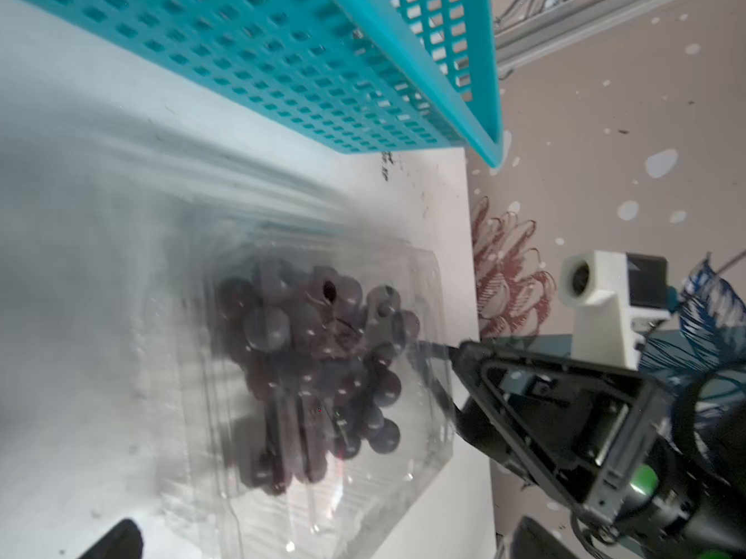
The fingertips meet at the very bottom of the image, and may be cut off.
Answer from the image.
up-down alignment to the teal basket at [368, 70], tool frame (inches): up 4
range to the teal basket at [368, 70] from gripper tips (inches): 6
